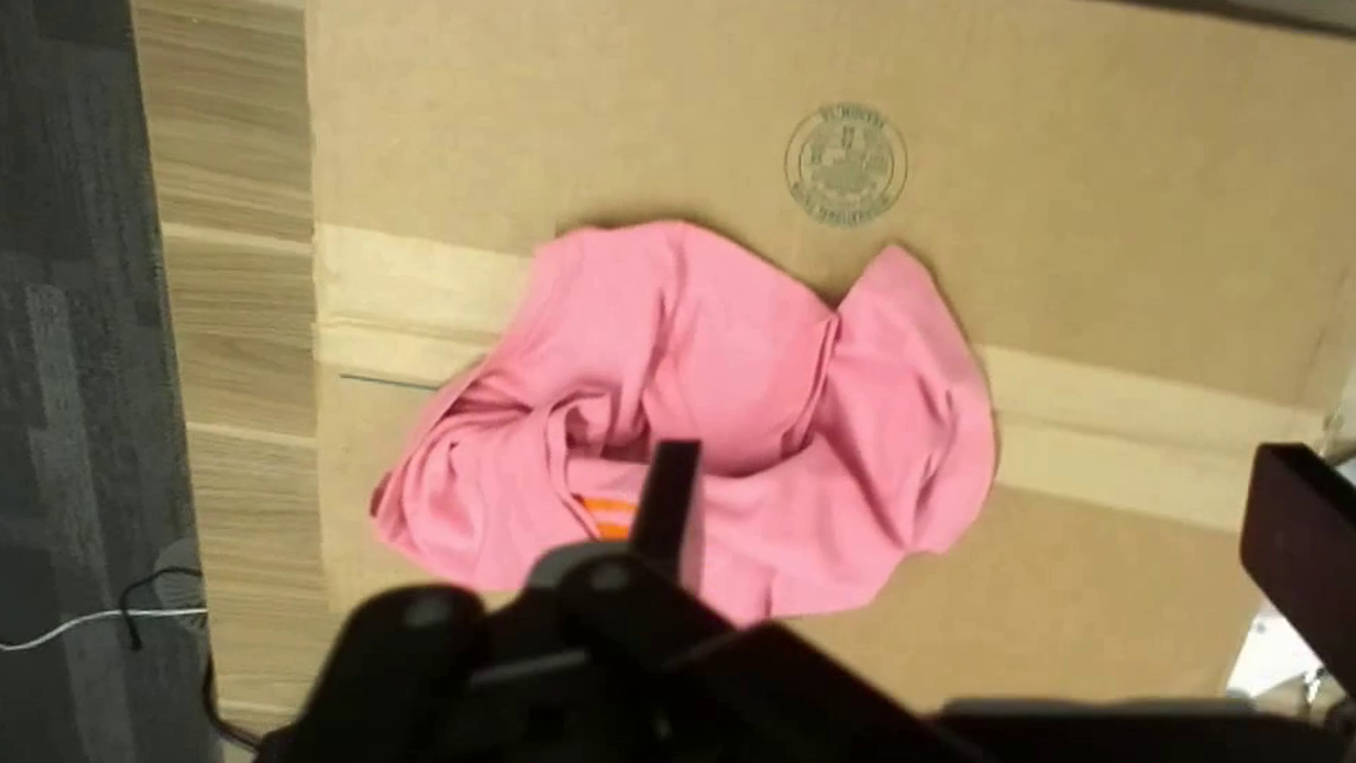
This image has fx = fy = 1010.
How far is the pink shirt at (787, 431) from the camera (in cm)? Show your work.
Physical span ≈ 25.7 cm
Edge pixels: (438, 390), (995, 456)
Span in pixels = √((995 - 438)² + (456 - 390)²) = 561 px
Distance from the camera = focal length · physical span / span in pixels = 1010 · 25.7 / 561 = 46.3 cm
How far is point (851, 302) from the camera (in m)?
0.435
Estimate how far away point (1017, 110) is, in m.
0.410
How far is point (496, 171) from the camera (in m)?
0.433
